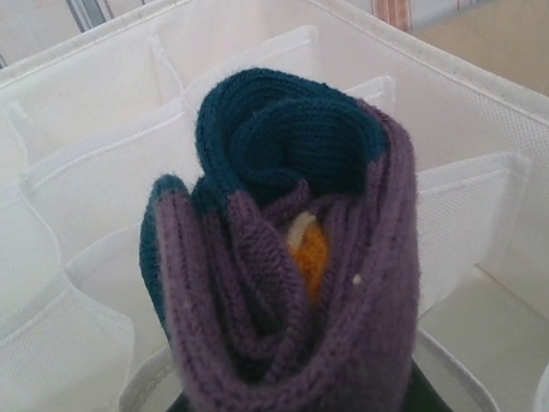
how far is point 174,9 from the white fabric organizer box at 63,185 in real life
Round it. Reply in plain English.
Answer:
A string stretched from the white fabric organizer box at 63,185 to point 174,9 would measure 11 centimetres.
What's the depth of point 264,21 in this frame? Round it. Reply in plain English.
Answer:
The scene depth at point 264,21 is 26 centimetres.
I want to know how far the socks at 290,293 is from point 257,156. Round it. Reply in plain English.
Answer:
A straight line from the socks at 290,293 to point 257,156 would be 3 centimetres long.
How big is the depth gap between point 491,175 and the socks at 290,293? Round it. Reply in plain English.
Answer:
The camera's distance to point 491,175 is greater than its distance to the socks at 290,293 by 10 centimetres.
